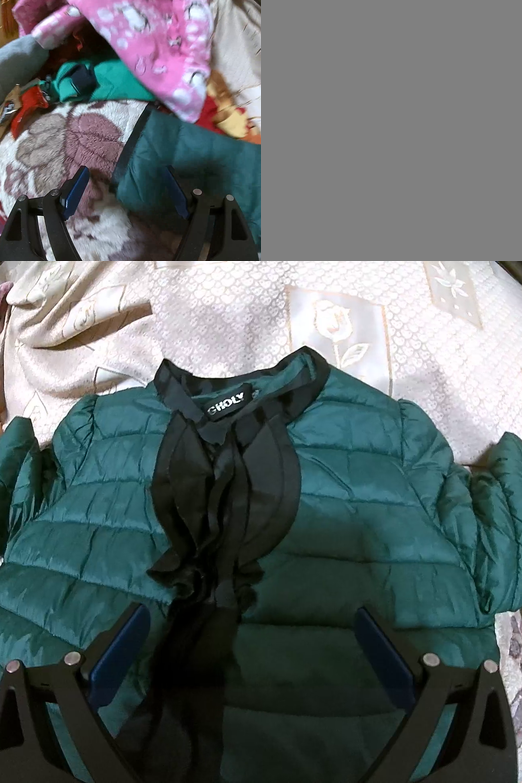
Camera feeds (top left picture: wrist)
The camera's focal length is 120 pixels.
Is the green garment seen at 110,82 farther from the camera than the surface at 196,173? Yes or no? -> yes
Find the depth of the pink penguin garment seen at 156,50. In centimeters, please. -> Depth: 12.9 cm.
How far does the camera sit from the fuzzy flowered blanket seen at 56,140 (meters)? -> Depth: 0.120 m.
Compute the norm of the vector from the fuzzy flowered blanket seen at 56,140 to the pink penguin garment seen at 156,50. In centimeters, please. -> Roughly 16.1 cm in a straight line.
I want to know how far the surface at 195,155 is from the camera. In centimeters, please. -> Somewhere near 12.4 cm.
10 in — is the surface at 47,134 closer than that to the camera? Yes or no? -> yes
